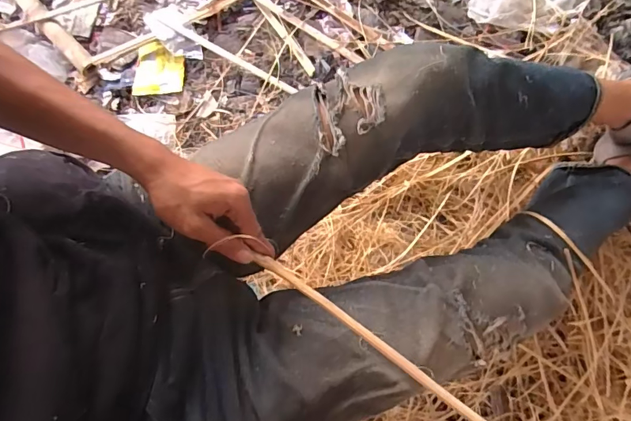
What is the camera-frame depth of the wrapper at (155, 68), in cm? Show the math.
Edge pixels: (156, 41), (156, 95)
True size parallel to the image plane ~ 11.6 cm
Size in the image = 95 - 41 = 54 px
Focal length ~ 440 px
Depth = focal length * true size / size in the image = 440 * 11.6 / 54 = 94.5 cm
